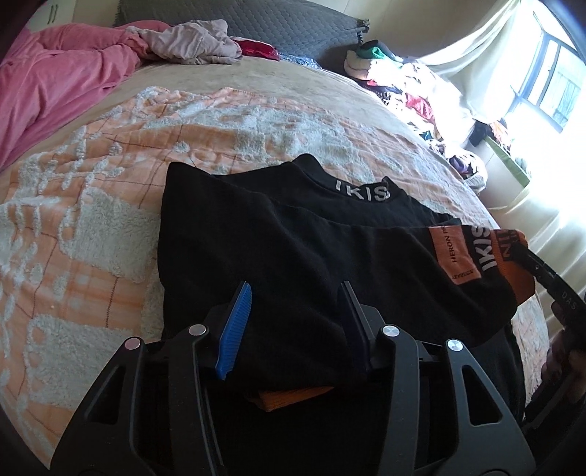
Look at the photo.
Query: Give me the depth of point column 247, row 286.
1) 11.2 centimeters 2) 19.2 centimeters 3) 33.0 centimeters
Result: 1) 11.2 centimeters
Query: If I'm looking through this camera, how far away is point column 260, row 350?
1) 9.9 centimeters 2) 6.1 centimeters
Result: 1) 9.9 centimeters
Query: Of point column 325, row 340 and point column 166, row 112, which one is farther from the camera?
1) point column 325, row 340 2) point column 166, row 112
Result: 2) point column 166, row 112
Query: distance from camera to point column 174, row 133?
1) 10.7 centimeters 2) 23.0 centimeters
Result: 2) 23.0 centimeters
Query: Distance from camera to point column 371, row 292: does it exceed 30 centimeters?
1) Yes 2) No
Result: 2) No
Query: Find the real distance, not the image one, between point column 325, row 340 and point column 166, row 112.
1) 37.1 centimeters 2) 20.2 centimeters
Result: 1) 37.1 centimeters
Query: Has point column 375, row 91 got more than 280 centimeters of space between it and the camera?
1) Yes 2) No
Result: 2) No
